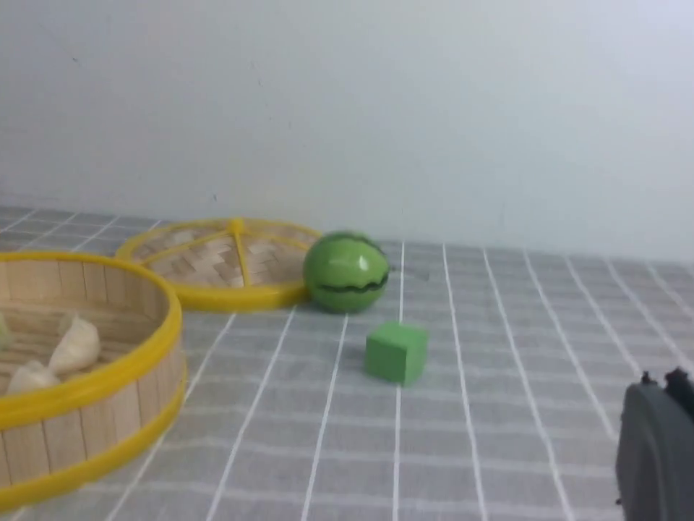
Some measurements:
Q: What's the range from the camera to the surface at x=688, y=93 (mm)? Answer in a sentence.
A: The surface at x=688, y=93 appears at a camera distance of 700 mm.
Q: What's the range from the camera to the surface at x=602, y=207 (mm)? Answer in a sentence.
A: The surface at x=602, y=207 appears at a camera distance of 757 mm.
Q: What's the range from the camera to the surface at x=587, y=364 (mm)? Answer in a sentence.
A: The surface at x=587, y=364 appears at a camera distance of 534 mm.
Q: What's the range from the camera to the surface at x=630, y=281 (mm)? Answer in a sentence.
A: The surface at x=630, y=281 appears at a camera distance of 713 mm.
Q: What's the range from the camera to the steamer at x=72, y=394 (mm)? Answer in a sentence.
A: The steamer at x=72, y=394 appears at a camera distance of 362 mm.
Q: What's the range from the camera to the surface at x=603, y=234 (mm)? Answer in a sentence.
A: The surface at x=603, y=234 appears at a camera distance of 770 mm.
